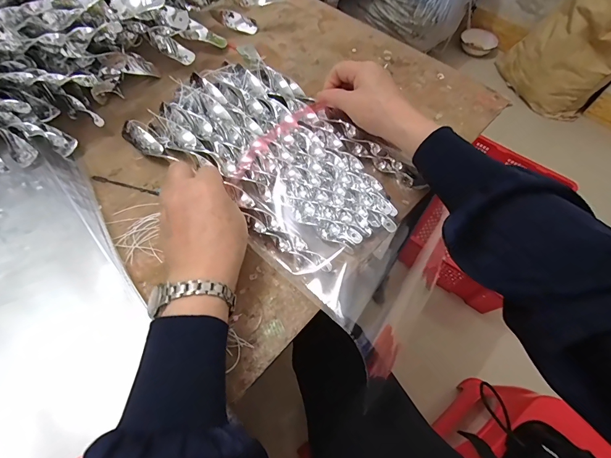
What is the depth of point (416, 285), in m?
0.36
